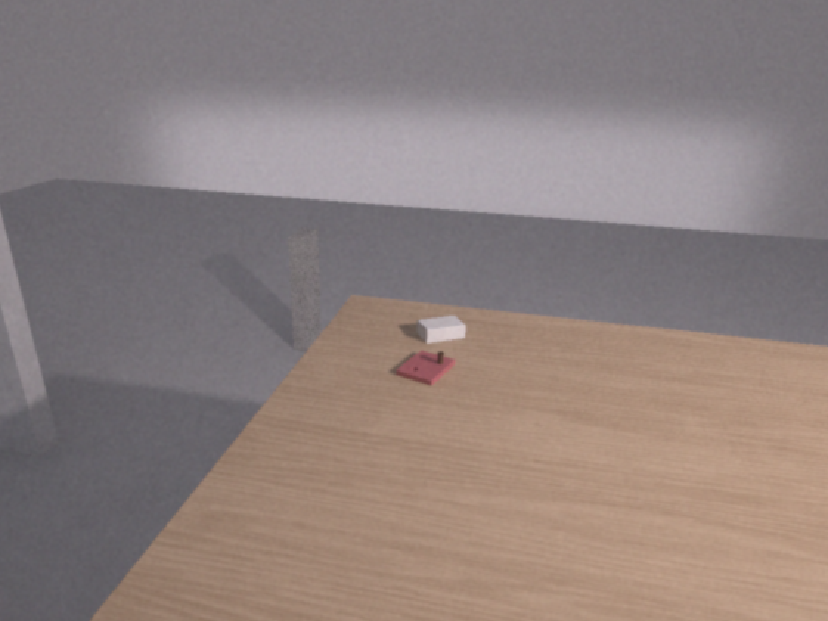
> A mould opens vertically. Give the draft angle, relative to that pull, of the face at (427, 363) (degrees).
90°
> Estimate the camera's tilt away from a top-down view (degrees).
67°
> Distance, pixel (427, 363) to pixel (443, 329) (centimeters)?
10.1 cm
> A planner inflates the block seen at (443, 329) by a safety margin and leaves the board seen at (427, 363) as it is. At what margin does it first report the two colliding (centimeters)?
4.2 cm
